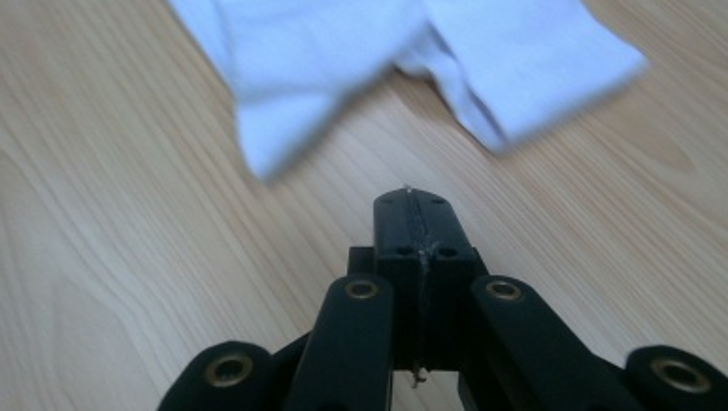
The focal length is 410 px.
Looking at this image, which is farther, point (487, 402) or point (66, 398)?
point (66, 398)

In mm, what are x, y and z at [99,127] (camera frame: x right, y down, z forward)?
(-102, -30, 158)

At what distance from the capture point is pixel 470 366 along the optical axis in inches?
2.98

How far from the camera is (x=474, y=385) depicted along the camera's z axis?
0.241ft

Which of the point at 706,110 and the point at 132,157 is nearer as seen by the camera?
the point at 132,157

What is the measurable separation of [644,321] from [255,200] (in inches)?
5.81

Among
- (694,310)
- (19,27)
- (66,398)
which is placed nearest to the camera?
(66,398)

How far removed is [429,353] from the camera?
0.081m

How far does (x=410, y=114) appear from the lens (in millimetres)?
171

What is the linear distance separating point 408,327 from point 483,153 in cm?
10.5

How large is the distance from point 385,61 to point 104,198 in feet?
0.389

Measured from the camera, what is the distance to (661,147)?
0.572 feet

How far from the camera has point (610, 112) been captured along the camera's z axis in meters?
0.179

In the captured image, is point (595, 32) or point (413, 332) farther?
point (595, 32)

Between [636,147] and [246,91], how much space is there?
16.5cm

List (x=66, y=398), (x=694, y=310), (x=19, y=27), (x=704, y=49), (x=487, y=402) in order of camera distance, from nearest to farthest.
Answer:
1. (x=487, y=402)
2. (x=66, y=398)
3. (x=694, y=310)
4. (x=19, y=27)
5. (x=704, y=49)

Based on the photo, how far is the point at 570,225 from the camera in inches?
6.20

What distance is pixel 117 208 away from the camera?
5.78 inches

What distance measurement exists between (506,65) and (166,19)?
14.7cm

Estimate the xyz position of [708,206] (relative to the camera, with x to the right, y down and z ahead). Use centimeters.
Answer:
(14.1, 0.0, 16.5)

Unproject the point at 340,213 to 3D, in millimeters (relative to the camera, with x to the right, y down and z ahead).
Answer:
(-9, 3, 152)

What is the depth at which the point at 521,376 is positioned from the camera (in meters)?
0.055

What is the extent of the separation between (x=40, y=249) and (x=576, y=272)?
190mm
